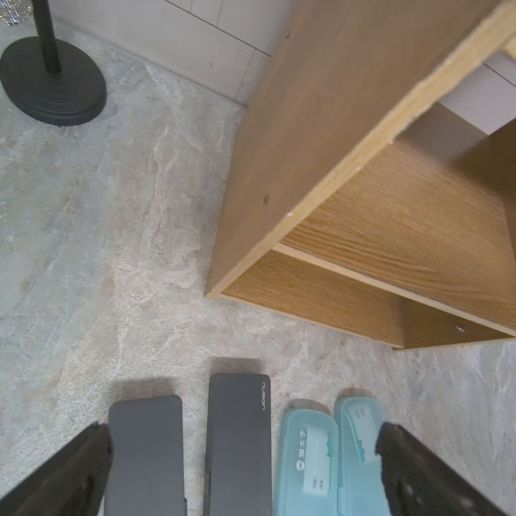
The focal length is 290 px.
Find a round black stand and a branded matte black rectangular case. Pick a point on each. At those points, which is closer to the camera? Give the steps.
Round black stand: at (52, 79), depth: about 34.3 cm
Branded matte black rectangular case: at (238, 432), depth: about 30.3 cm
Compare the depths: 30.3 < 34.3
Closer to the camera: branded matte black rectangular case
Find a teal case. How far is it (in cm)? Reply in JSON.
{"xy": [307, 454], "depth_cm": 33.1}
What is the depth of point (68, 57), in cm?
35.8
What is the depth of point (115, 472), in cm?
25.5
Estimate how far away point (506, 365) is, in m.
0.539
